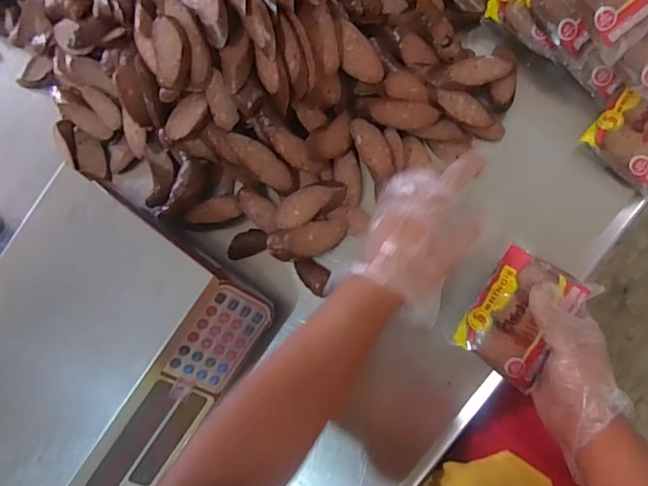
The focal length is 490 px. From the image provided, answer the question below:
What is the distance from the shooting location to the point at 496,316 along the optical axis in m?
0.520

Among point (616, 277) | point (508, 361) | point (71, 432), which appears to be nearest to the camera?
point (508, 361)

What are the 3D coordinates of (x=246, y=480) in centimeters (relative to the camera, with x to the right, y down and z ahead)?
(-6.3, 19.4, 39.9)

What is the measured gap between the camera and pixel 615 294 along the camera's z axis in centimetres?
129.4

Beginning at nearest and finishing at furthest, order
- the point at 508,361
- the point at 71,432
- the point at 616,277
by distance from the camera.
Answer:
the point at 508,361
the point at 71,432
the point at 616,277

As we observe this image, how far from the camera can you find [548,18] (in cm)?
55.6

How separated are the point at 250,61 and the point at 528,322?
16.95 inches

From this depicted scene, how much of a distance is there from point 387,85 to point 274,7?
0.511 ft

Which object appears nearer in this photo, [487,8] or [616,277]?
[487,8]

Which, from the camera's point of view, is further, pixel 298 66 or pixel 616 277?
pixel 616 277

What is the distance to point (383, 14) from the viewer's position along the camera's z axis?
585 millimetres

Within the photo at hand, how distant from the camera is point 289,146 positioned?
0.614 m

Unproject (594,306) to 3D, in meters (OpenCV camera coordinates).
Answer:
(0.766, 0.180, 1.330)

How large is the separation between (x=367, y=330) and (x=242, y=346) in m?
0.219

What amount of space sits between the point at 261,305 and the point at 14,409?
0.321 m

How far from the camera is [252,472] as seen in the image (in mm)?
402

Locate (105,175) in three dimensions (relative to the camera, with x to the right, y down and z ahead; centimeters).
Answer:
(-31.3, -9.6, 73.1)

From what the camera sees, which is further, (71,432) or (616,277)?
(616,277)

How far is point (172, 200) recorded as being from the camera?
675 mm

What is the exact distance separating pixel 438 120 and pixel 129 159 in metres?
0.435

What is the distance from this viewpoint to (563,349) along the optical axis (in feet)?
1.551

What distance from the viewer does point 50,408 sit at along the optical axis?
597 mm

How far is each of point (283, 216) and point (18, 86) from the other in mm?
469
